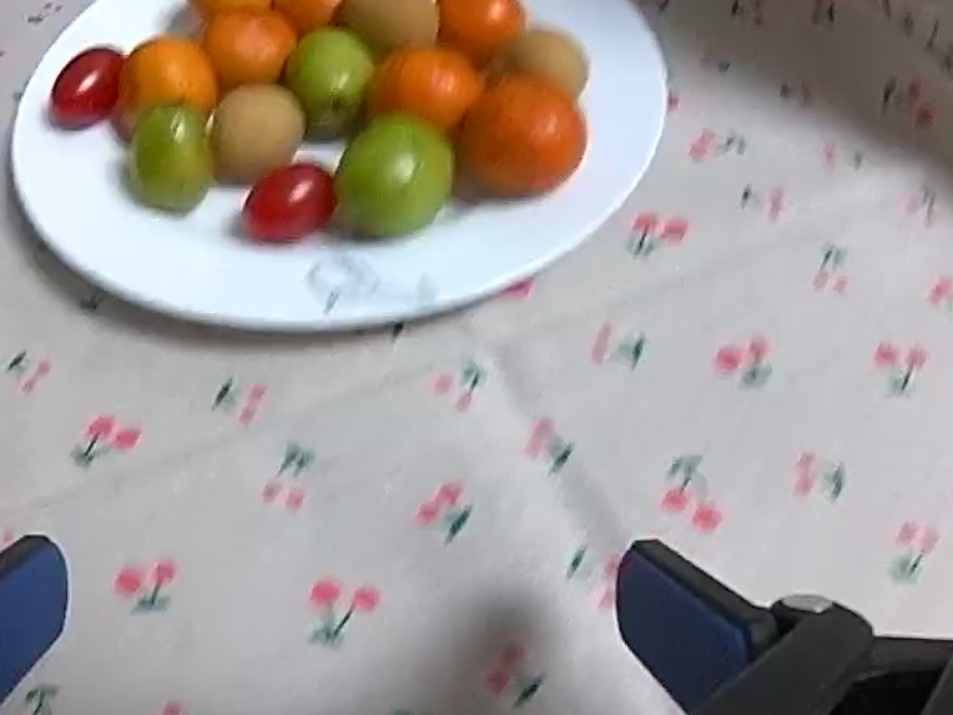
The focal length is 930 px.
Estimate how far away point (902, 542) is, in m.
0.182
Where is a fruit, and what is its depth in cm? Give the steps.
Position in the image: (339, 77)
Edge pixels: (284, 70), (365, 96)
Apparent size = sqrt((365 - 284)^2 + (96 - 70)^2) = 85 px
True size: about 2.6 cm
Depth = focal length * true size / apparent size = 930 * 2.6 / 85 = 28.4 cm
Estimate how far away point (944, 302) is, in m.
0.219
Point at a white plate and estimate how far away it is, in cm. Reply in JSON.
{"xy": [167, 253], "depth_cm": 24.8}
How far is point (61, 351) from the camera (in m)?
0.249
